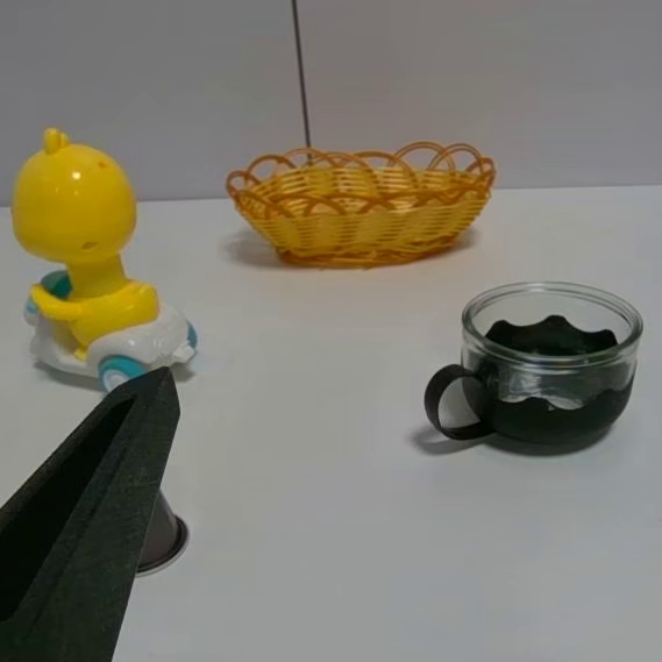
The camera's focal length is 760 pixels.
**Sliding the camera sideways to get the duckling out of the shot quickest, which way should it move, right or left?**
right

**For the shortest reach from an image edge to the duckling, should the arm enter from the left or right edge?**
left

